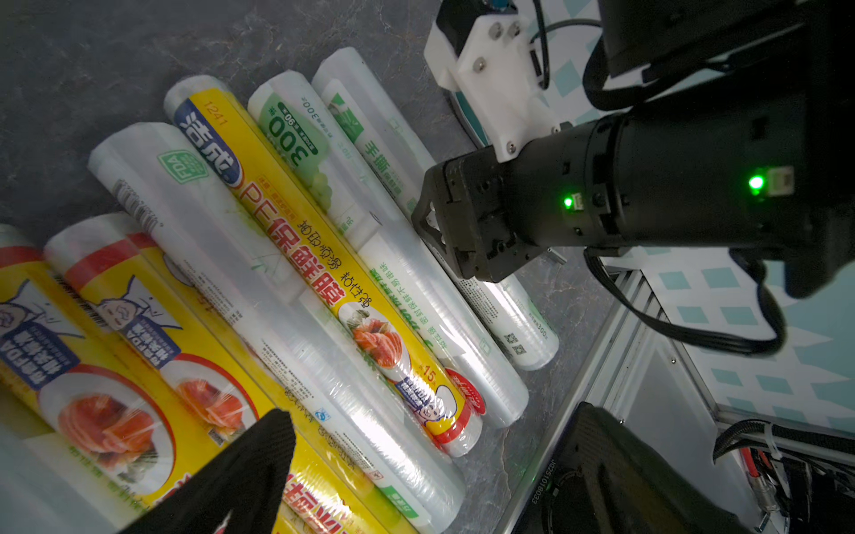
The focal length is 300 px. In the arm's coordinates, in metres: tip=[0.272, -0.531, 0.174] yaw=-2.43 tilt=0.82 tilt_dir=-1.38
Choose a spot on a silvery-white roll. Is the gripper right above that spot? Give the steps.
Silvery-white roll: pixel (164, 184)
Where the gripper would land: (346, 378)
Error right in the image ≈ -0.105 m
Error up in the image ≈ 0.100 m
Image right, in the arm's axes = (cos(yaw), sin(yaw)) = (cos(-2.43), sin(-2.43)) = (-0.757, -0.653)
Image up, in the arm's axes = (-sin(yaw), cos(yaw)) = (0.653, -0.757)
Move = error right * image right + error up * image up = -0.105 * (-0.757, -0.653) + 0.100 * (0.653, -0.757) = (0.145, -0.007) m
Target = tip + move = (0.272, -0.531) + (0.145, -0.007) = (0.417, -0.538) m
Length of the move = sqrt(0.145^2 + (-0.007)^2) = 0.145 m
Lined up (within 0.02 m)? 0.145 >= 0.02, so no
